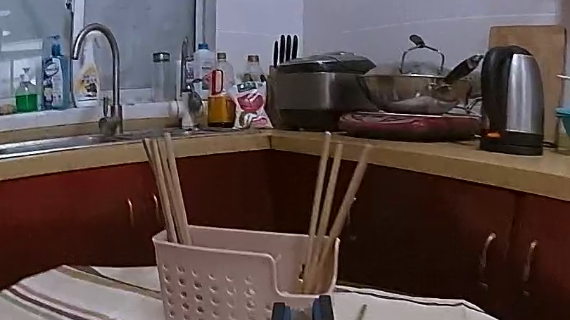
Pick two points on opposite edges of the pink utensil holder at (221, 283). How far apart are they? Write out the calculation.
Physical size: about 14.6 cm
Opposite edges: (163, 303), (297, 283)
Size in pixels = sqrt((297 - 163)^2 + (303 - 283)^2) = 135 px
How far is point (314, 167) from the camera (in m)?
1.065
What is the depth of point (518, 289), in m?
0.672
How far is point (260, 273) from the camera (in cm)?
39.4
